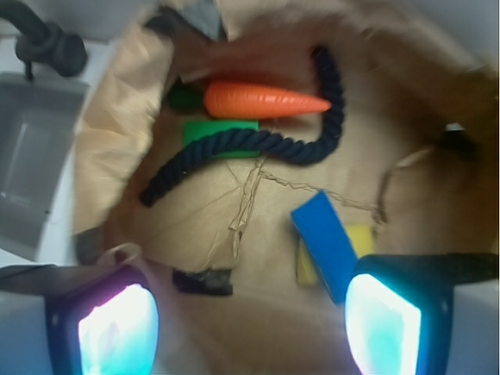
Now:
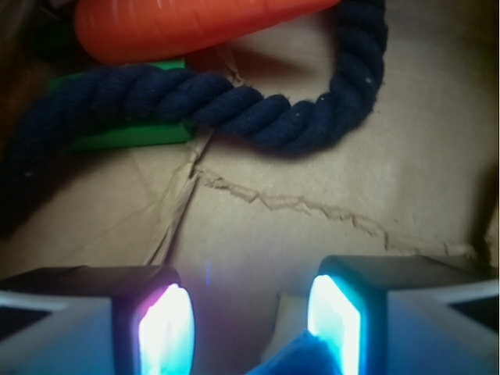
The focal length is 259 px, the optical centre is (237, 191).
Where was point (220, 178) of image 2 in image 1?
[271, 175]
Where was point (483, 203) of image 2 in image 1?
[385, 186]
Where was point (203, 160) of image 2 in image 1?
[262, 166]
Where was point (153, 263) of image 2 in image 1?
[244, 214]
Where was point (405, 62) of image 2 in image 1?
[353, 123]
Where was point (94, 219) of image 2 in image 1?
[207, 194]
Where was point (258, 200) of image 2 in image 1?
[288, 185]
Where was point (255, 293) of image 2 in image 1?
[288, 225]
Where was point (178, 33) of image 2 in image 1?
[261, 113]
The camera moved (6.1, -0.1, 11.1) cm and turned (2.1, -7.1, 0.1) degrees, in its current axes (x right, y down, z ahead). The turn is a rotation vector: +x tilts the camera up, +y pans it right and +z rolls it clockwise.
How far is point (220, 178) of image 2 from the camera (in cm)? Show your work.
In image 1: (271, 175)
Lens distortion: small
With the camera's turn undone = (271, 175) rotated by (-2.1, 7.1, -0.1) degrees = (304, 184)
Shift in x = 304 − 220 = 84 px
Pixels from centre = 304 − 237 = 67 px
Depth = (focal length × move right − pixels from centre × move ahead) / shift = (259 × 6.1 − 67 × 11.1) / 84 = (1579.9 − 743.7) / 84 = 836.2 / 84 = 10.0 cm
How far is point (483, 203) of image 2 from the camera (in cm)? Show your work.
In image 1: (385, 186)
Lens distortion: too large to triangulate
Estimated depth ≈ 8.3 cm
